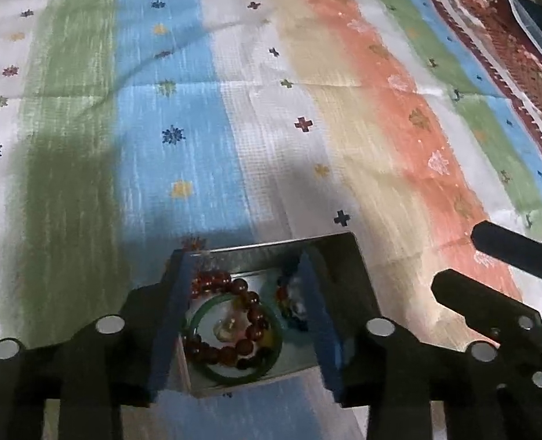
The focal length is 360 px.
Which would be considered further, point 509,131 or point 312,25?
point 509,131

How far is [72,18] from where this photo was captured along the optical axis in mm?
355

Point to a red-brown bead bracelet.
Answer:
(247, 304)

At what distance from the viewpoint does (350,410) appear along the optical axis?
26.1 centimetres

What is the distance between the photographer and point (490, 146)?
493mm

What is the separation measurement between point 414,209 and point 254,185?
0.186 m

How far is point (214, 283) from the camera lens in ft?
0.884

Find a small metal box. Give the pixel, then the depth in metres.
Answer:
(340, 255), 0.269 metres

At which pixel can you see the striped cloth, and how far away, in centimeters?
(181, 116), 34.4 centimeters

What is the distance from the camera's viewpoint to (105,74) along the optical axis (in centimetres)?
33.7

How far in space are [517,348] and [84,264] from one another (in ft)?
0.925

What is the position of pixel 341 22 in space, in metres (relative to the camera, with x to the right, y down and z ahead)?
(0.122, -0.319, 0.512)

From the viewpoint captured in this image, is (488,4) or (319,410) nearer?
(319,410)

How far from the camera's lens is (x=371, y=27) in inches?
21.14

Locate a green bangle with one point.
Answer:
[239, 373]

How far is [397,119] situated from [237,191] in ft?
0.826

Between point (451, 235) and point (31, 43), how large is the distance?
21.90 inches

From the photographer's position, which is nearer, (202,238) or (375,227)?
(202,238)

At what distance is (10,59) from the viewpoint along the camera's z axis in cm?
30.4

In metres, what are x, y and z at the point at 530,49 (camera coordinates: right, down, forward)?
(0.818, -0.483, 0.790)

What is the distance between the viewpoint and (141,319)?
0.087 metres
